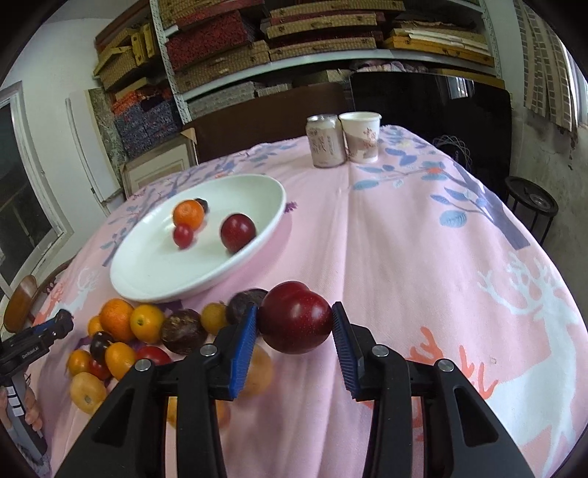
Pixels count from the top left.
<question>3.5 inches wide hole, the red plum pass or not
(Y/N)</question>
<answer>Y.</answer>
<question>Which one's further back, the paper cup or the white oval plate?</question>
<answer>paper cup</answer>
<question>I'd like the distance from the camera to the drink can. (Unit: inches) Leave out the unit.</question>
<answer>13.6</answer>
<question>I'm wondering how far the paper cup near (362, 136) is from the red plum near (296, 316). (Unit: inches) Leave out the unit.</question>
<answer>12.8</answer>
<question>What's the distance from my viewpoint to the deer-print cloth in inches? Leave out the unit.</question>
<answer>6.4</answer>
